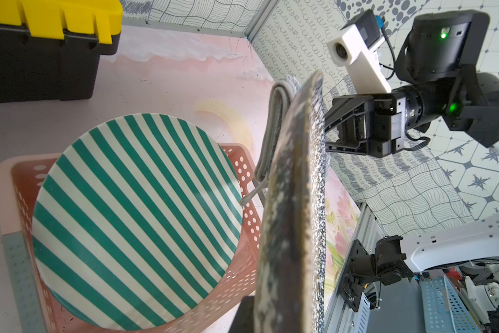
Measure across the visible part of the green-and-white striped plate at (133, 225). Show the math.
Physical span ≈ 24.1 cm
Opposite edges: (112, 119), (160, 325)
Span in pixels = √((160 - 112)² + (325 - 119)²) = 212 px
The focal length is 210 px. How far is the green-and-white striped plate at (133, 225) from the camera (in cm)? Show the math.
Depth = focal length · physical span / span in pixels = 210 · 24.1 / 212 = 23.9 cm
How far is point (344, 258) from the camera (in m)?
0.595
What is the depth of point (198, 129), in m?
0.321
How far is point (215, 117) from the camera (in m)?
0.492
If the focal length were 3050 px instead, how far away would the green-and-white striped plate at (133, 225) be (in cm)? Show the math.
Depth = focal length · physical span / span in pixels = 3050 · 24.1 / 212 = 346.7 cm
